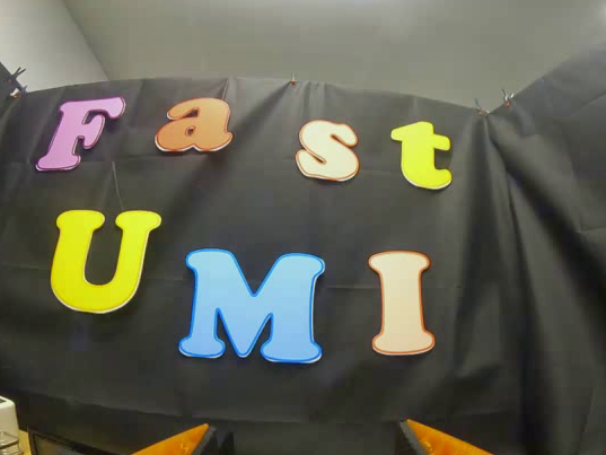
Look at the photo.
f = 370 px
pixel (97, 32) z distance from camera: 192 centimetres
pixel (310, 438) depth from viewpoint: 72 centimetres
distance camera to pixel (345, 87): 114 centimetres
